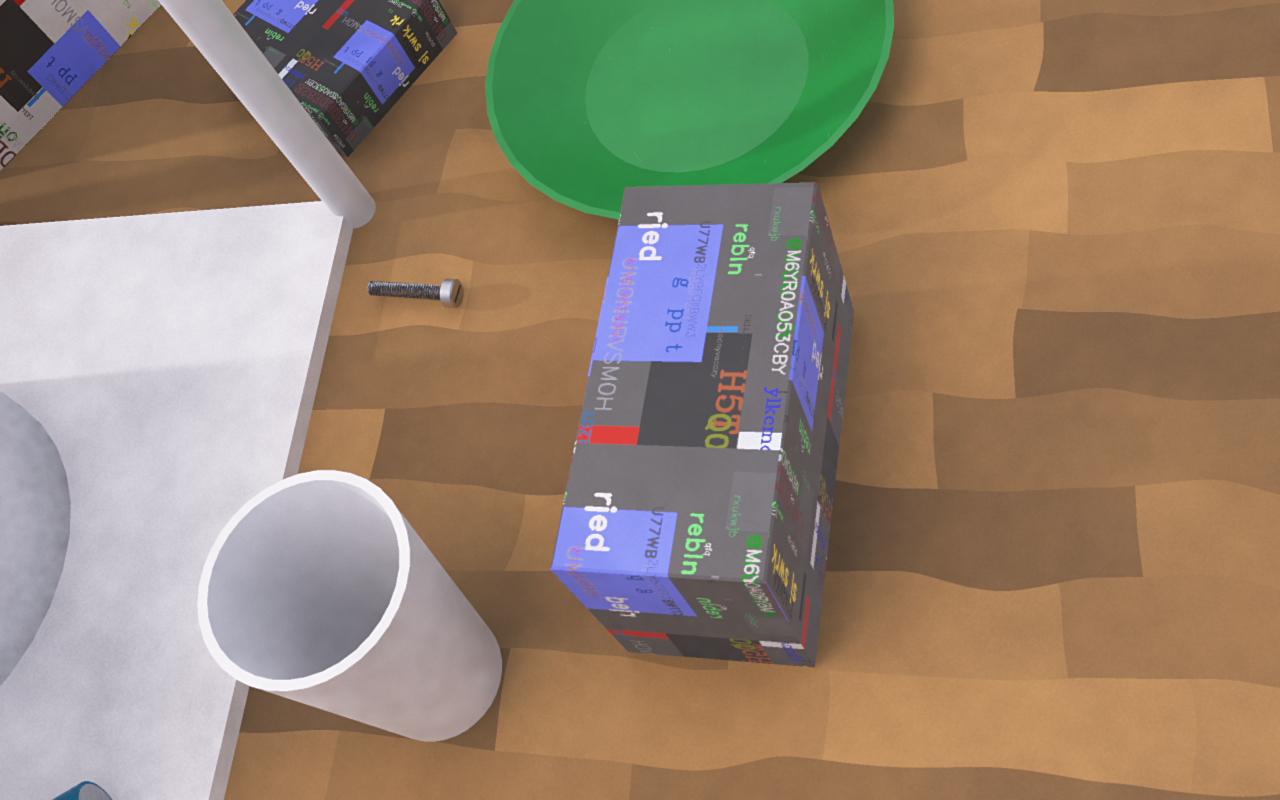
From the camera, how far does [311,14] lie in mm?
613

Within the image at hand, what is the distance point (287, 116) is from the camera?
1.734ft

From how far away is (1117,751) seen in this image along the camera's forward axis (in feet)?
1.37

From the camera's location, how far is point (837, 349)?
476 millimetres

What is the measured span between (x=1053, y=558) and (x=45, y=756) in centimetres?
35.5

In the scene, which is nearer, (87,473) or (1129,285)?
(1129,285)

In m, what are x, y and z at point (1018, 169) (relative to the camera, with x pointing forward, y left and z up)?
(0.515, -0.137, 0.084)

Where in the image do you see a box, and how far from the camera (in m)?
(711, 425), 0.408 m

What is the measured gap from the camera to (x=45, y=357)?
591mm

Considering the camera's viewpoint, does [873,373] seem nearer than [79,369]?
Yes

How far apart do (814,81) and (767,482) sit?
21.6 centimetres

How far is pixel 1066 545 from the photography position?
448 millimetres

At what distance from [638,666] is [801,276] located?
0.14 meters

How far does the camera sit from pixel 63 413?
1.885 feet

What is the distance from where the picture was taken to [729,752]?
447mm

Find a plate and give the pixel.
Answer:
(677, 90)

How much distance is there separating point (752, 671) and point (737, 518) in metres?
0.09

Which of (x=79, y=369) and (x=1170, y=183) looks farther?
(x=79, y=369)

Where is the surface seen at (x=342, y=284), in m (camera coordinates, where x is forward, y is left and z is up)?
(0.577, 0.121, 0.047)
